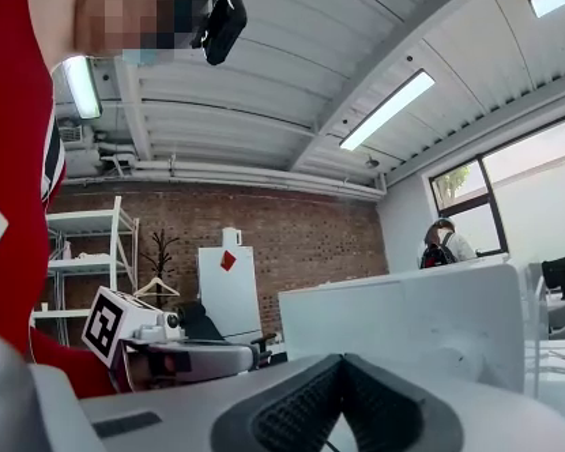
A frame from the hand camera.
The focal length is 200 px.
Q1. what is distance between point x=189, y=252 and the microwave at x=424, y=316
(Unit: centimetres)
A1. Best guess: 271 cm.

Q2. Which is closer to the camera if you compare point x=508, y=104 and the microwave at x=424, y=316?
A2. the microwave at x=424, y=316

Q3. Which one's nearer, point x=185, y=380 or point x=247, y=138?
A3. Should be point x=185, y=380.

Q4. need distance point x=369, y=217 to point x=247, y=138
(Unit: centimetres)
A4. Roughly 256 cm.

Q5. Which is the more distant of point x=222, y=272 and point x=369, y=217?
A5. It's point x=369, y=217.

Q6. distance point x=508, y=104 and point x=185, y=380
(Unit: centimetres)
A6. They're about 340 cm apart.

